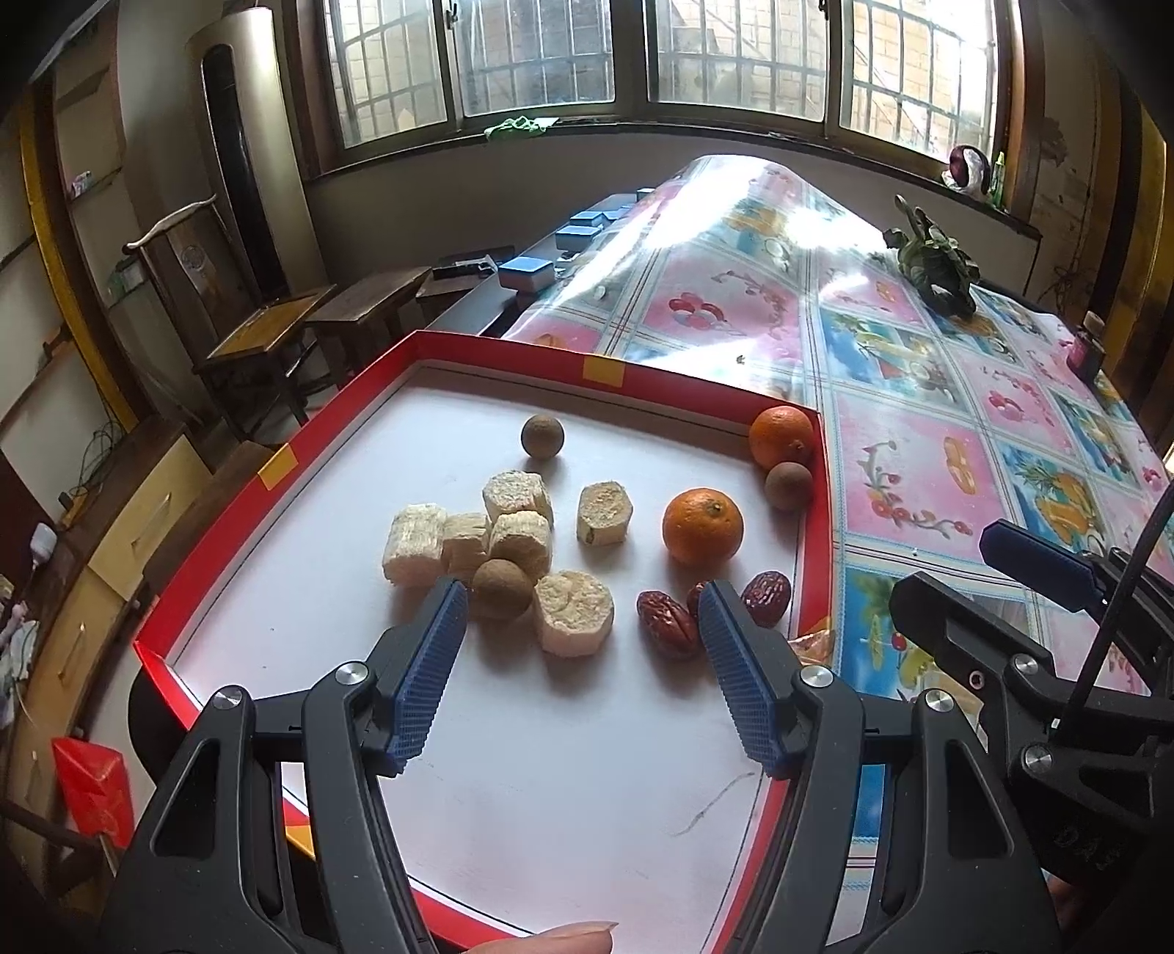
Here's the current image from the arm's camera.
Scanning the picture left to right like English text, which would you reach first, the brown round fruit seen at (789, 481) or the pale chunk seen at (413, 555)?
A. the pale chunk
B. the brown round fruit

A

To move the view from the orange seen at (703, 528) over to the pale chunk, should the camera pan left or right?
A. right
B. left

B

